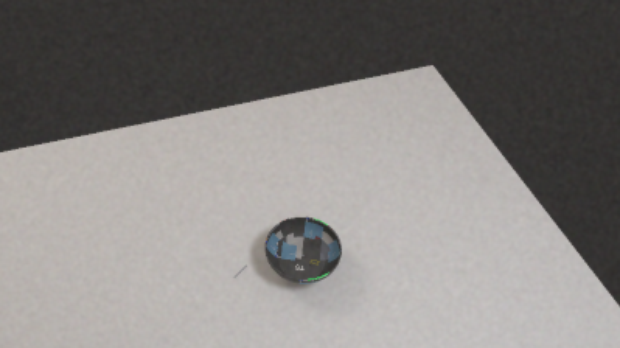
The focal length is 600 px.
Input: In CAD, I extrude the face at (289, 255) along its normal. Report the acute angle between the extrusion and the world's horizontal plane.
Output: 89 deg
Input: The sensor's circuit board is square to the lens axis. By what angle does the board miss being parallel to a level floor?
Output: 42 deg
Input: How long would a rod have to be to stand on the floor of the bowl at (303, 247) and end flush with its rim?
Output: 5 centimetres
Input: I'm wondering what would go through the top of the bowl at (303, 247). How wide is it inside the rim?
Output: 14 centimetres
